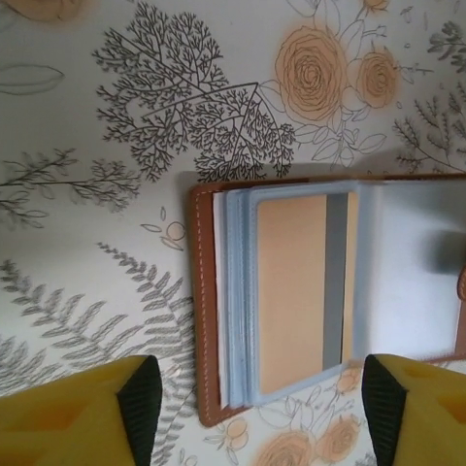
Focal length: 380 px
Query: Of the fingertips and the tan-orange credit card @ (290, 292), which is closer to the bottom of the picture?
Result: the fingertips
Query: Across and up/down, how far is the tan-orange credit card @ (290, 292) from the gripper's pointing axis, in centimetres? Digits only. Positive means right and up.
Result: (1.4, -2.3)
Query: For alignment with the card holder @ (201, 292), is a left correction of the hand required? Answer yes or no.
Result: yes
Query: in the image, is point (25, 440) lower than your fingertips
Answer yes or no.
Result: yes
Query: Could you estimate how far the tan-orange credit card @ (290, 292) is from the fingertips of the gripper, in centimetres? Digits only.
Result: 7.2
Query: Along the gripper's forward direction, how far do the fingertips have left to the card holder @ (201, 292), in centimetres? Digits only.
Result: 5.4
